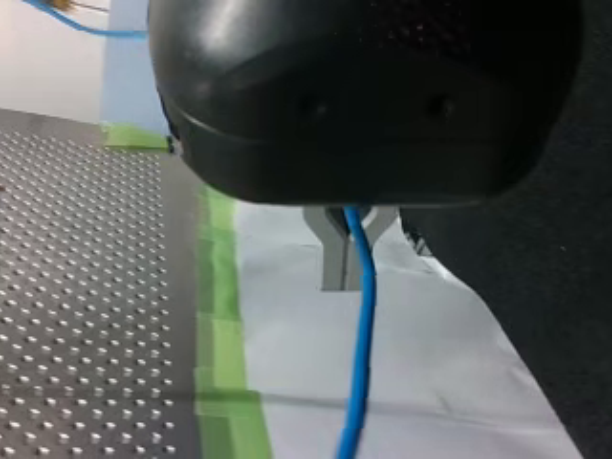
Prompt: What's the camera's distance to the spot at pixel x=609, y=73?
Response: 601 millimeters

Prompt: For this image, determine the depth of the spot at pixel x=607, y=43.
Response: 604 millimeters

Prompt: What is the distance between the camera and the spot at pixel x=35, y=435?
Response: 373 millimeters

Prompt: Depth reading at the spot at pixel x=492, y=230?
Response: 717 millimeters

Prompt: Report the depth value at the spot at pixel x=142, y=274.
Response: 539 millimeters

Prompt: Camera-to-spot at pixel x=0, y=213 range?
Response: 560 millimeters

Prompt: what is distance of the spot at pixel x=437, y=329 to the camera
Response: 628 millimeters

